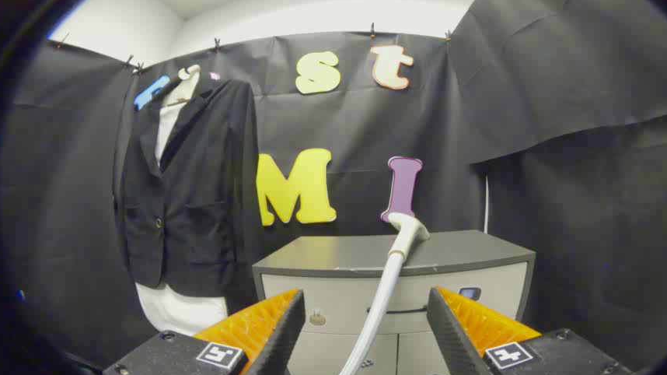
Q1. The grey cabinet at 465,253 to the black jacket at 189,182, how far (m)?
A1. about 0.617 metres

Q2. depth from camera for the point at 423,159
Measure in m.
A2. about 1.008 metres

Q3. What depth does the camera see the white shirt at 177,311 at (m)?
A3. about 0.440 metres

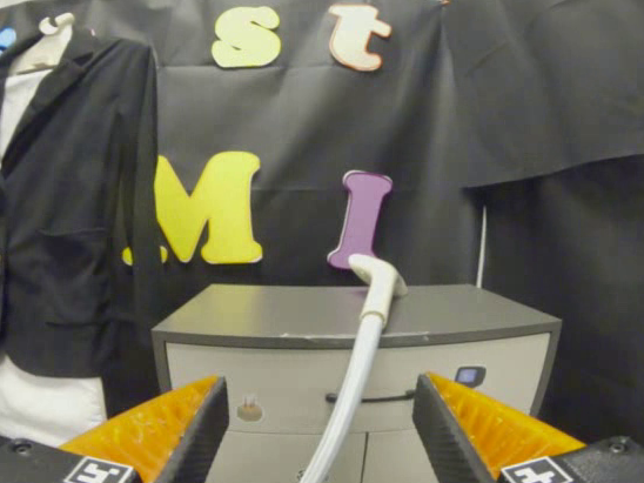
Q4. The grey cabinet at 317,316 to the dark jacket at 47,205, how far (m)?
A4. about 0.430 metres

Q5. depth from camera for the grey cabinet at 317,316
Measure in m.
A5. about 0.502 metres

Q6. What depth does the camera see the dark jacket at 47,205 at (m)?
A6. about 0.435 metres

